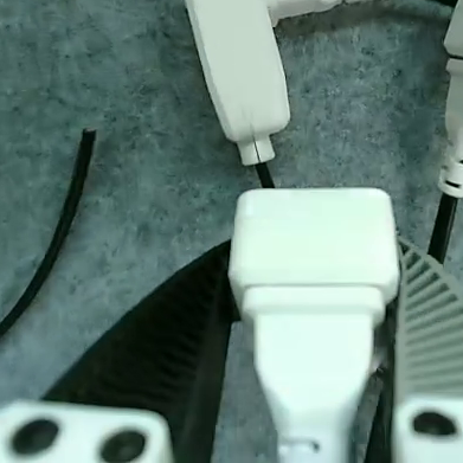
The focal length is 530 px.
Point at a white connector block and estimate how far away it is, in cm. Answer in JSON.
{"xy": [239, 57], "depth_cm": 13.3}
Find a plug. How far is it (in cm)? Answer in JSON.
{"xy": [303, 272], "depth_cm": 10.4}
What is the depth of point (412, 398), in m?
0.080
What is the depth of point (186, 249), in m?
0.169
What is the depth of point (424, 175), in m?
0.169
